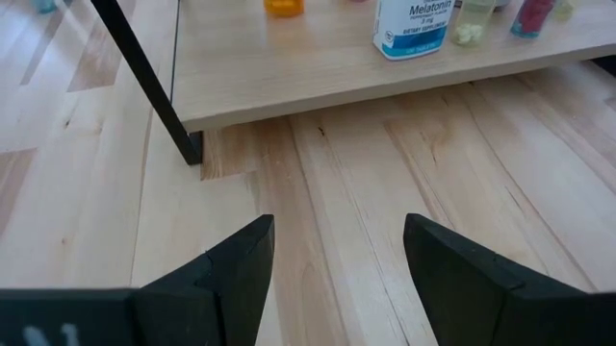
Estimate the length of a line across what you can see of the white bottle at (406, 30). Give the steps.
True span ~ 5.2 cm
Endpoints: (374, 30), (446, 30)
Span in pixels = 446 - 374 = 72 px
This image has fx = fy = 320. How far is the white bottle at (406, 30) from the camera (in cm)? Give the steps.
Distance from the camera = focal length * true span / span in pixels = 320 * 5.2 / 72 = 23.1 cm
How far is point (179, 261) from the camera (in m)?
0.202
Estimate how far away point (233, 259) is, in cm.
7.2
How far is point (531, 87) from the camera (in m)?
0.293
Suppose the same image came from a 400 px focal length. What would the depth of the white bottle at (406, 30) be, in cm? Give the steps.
Distance from the camera = focal length * true span / span in pixels = 400 * 5.2 / 72 = 28.9 cm
